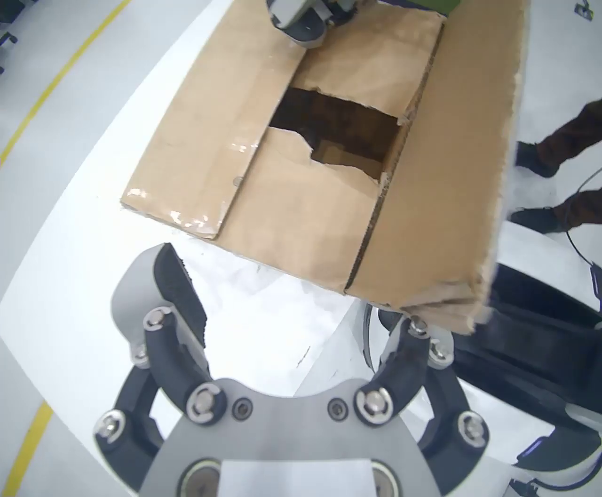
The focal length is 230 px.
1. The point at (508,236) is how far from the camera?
578 millimeters
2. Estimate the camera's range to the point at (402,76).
198 millimeters
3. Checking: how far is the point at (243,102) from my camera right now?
217 millimeters
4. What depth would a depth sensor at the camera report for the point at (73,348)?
379 millimeters
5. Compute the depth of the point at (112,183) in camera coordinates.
428 millimeters
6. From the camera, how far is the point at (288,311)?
342 millimeters
